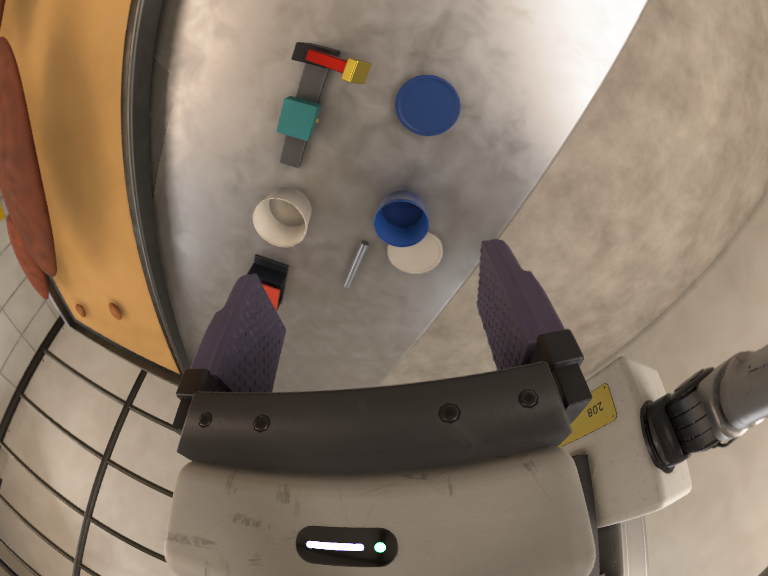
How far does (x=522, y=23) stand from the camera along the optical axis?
269 mm

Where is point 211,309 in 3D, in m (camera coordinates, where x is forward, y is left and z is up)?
(0.758, 0.489, -0.061)

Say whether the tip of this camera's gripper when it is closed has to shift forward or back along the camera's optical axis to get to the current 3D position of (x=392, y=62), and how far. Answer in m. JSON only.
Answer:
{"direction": "forward", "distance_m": 0.207}

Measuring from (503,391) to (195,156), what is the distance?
0.60m

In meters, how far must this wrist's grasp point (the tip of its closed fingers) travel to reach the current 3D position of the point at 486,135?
0.39

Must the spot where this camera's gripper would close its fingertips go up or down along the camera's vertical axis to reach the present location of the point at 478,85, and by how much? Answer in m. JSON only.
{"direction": "up", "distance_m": 0.289}

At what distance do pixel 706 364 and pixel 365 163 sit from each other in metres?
2.39

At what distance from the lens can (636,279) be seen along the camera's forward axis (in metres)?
1.45

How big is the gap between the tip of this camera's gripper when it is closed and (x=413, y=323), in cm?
59.4

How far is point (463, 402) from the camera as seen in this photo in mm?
60

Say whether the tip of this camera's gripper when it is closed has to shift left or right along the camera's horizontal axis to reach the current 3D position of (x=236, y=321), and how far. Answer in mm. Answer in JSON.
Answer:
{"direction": "left", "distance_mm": 49}

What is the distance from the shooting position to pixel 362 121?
0.40m

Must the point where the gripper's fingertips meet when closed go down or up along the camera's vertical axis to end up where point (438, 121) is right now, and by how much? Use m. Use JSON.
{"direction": "up", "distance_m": 0.243}

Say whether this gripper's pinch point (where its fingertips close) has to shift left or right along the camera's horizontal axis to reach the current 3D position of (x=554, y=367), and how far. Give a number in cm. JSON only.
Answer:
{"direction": "right", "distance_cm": 5.0}

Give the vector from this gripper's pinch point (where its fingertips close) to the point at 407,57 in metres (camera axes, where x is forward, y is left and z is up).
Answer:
(0.200, -0.038, 0.319)

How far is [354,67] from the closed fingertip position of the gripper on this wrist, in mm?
273

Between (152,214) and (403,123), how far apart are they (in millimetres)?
574

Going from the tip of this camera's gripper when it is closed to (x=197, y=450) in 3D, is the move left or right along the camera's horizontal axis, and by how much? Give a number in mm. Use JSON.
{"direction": "left", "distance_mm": 41}

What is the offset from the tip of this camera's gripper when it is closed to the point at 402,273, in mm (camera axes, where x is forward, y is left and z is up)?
(477, -43, 30)

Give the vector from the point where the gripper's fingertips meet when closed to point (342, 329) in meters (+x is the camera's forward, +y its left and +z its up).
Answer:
(0.624, 0.100, -0.104)
